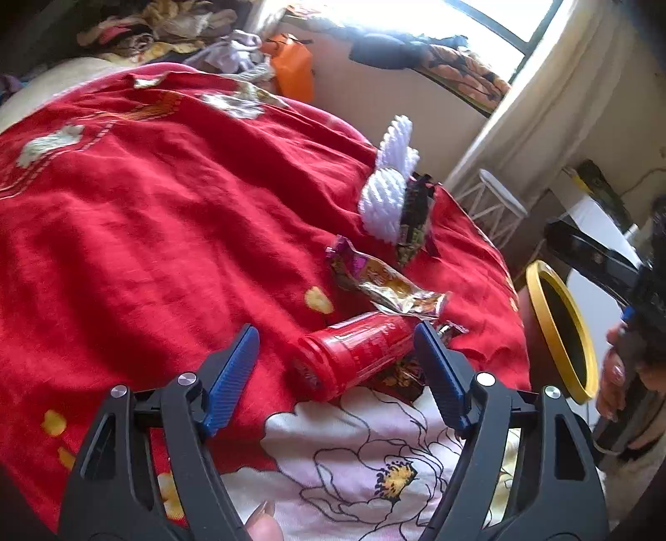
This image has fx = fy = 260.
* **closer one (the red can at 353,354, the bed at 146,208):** The red can
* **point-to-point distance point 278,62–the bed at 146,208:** 1.255 m
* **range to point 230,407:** 0.075 m
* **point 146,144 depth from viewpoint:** 0.176 m
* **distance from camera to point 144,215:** 0.127 m
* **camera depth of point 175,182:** 0.158 m
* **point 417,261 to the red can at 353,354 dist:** 0.139 m
